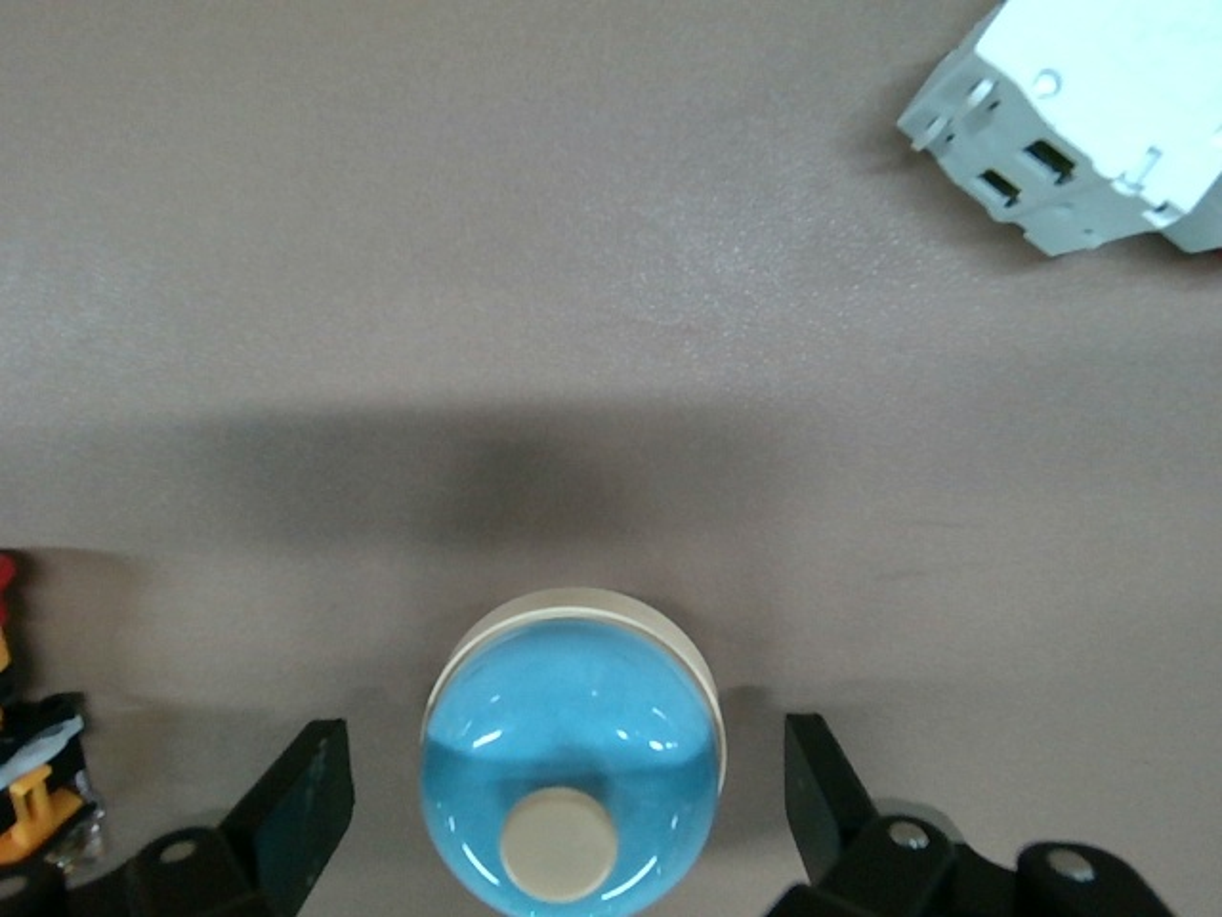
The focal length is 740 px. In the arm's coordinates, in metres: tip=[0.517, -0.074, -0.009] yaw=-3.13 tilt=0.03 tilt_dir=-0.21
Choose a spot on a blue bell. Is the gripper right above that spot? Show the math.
Blue bell: at (573, 746)
Spot straight below the gripper: (566, 730)
Gap right in the image ≈ 0.005 m
Gap up in the image ≈ 0.016 m (measured in the arm's xy plane; from this camera angle, the point appears below the landing spot)
Image right, in the arm's axes = (cos(yaw), sin(yaw)) = (cos(-3.13), sin(-3.13)) = (-1.000, -0.012)
Image up, in the arm's axes = (-sin(yaw), cos(yaw)) = (0.012, -1.000)
Move = gap right × image right + gap up × image up = 0.005 × (-1.000, -0.012) + 0.016 × (0.012, -1.000) = (-0.005, -0.016) m
New position = tip + move = (0.517, -0.074) + (-0.005, -0.016) = (0.512, -0.090) m
Distance to move = √((-0.005)² + (-0.016)²) = 0.017 m
Lined up (within 0.02 m)? 0.017 < 0.02, so yes
